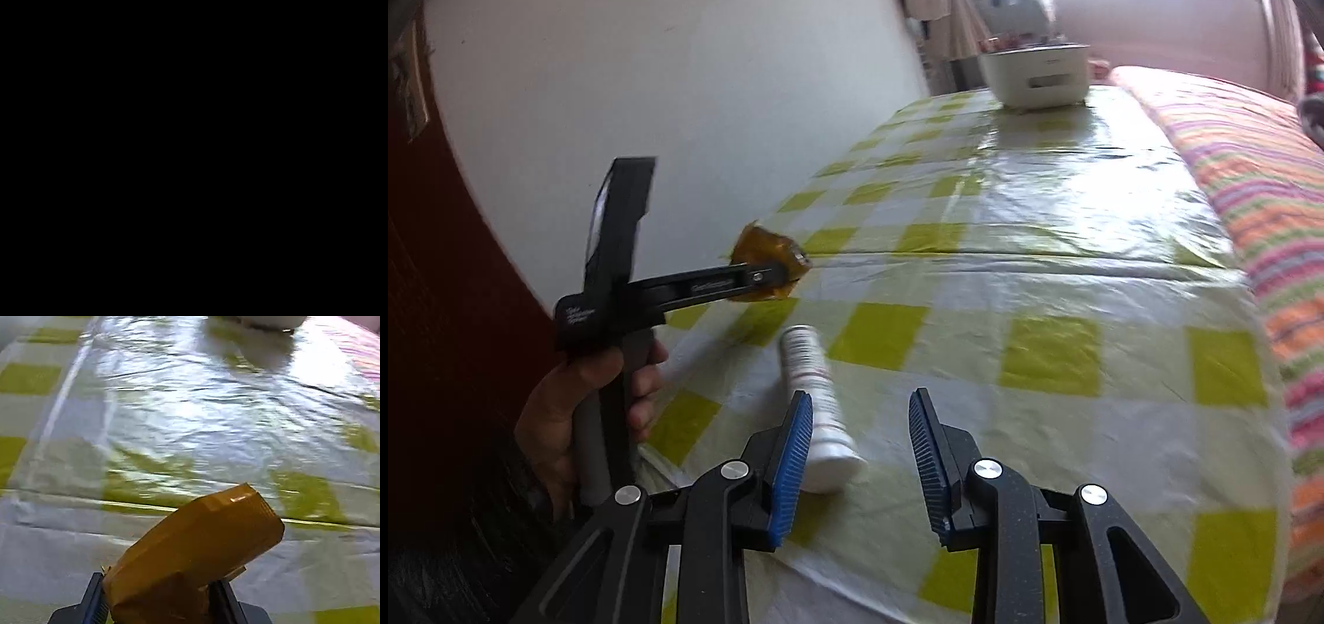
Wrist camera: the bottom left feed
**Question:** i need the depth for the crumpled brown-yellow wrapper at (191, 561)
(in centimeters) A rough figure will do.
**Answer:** I'd estimate 8 centimeters.

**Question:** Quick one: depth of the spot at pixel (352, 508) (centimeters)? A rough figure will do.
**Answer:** I'd say 22 centimeters.

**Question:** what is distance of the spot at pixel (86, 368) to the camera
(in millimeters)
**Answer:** Looks like 281 millimeters.

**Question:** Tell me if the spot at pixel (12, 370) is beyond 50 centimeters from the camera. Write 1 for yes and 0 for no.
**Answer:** 0

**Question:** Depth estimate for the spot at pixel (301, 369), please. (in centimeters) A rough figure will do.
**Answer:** Close to 43 centimeters.

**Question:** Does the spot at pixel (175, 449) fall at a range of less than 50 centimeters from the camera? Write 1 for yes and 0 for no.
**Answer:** 1

